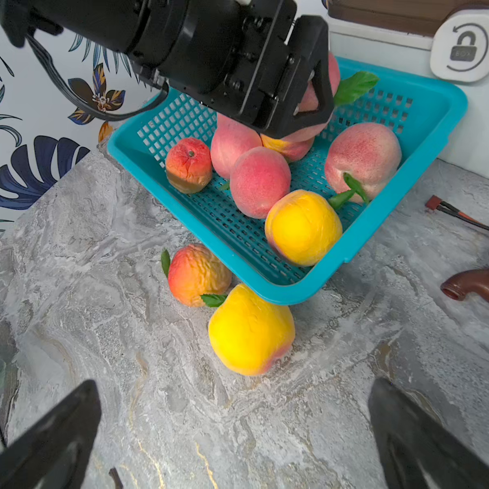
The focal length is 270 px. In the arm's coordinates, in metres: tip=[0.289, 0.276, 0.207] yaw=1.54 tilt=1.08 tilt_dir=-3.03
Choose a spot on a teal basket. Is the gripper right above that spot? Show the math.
Teal basket: pixel (416, 104)
Spot straight below the gripper: (291, 423)
Error right in the image ≈ 0.162 m
Error up in the image ≈ 0.254 m
Image right, in the arm's axes = (cos(yaw), sin(yaw)) = (cos(1.54), sin(1.54)) = (0.031, 1.000)
Image up, in the arm's axes = (-sin(yaw), cos(yaw)) = (-1.000, 0.031)
Move = error right × image right + error up × image up = 0.162 × (0.031, 1.000) + 0.254 × (-1.000, 0.031) = (-0.249, 0.170) m
New position = tip + move = (0.289, 0.276) + (-0.249, 0.170) = (0.040, 0.446) m
Distance to move = √((-0.249)² + 0.170²) = 0.301 m
Lined up (within 0.02 m)? 0.301 ≥ 0.02, so no
